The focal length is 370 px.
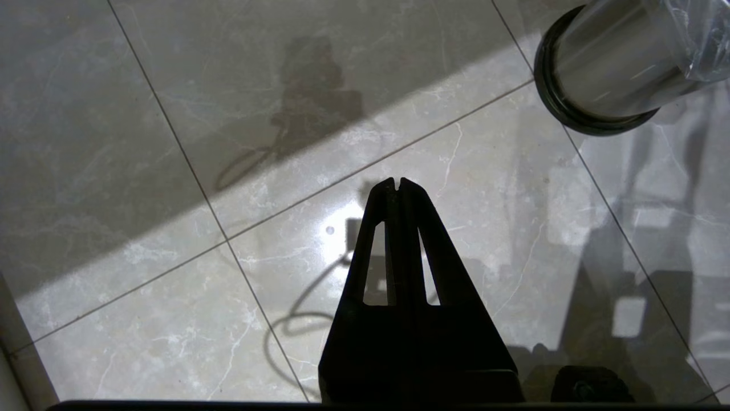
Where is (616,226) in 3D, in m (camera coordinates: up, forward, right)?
(-0.025, 0.631, 0.430)

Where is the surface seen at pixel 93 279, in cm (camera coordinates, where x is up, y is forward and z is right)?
(-11.7, 63.7, -46.7)

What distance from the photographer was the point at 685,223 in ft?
2.066

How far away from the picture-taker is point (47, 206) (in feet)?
2.119

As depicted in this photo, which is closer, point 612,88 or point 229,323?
point 612,88

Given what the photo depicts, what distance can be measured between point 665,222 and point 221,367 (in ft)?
2.598

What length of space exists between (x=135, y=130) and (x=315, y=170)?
1.067 feet

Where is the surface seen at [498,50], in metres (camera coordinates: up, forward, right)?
(0.284, 0.654, 0.235)

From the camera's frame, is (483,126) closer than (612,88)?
No

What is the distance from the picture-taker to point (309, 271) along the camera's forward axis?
24.84 inches

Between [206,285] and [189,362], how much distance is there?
13.2 cm

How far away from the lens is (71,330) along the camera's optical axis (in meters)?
0.634

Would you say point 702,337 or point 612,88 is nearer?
point 612,88

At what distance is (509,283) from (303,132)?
43.6 cm

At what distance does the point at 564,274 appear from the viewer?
627 mm

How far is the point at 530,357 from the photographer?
0.620 m

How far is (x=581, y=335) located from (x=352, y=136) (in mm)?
513

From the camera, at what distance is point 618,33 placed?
48.2 centimetres

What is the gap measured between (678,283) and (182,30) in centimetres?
96.6

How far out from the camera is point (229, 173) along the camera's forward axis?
25.28 inches

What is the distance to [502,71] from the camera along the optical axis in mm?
651
